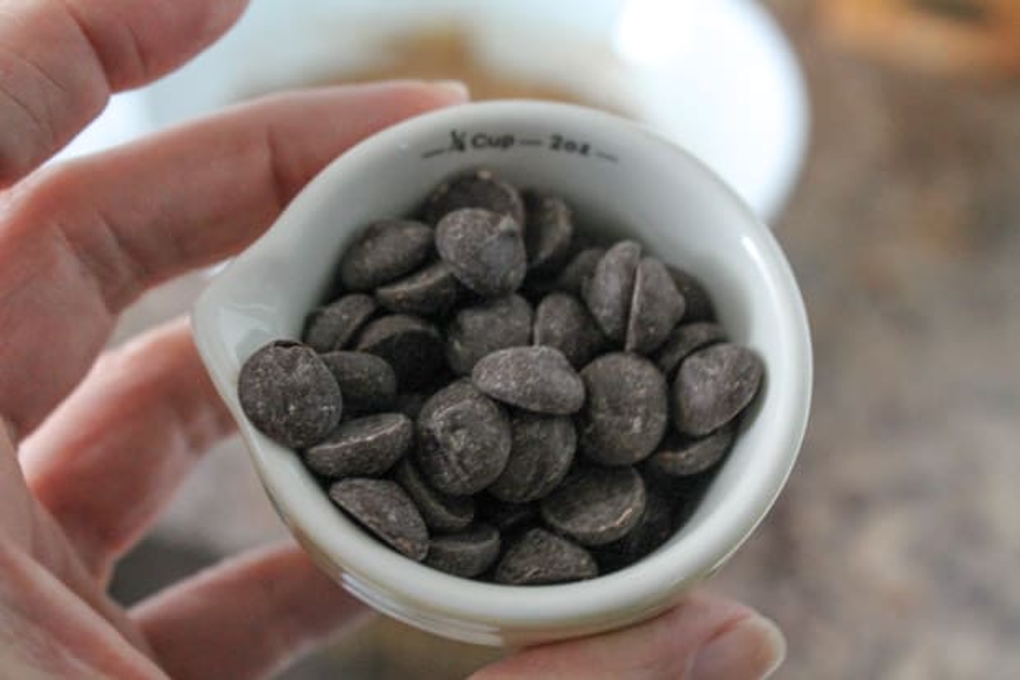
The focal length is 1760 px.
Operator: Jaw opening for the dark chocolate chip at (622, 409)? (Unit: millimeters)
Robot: 11mm
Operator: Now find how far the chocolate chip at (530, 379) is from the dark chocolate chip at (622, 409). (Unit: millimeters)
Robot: 10mm
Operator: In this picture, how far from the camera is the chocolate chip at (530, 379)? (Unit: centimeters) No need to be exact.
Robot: 17cm
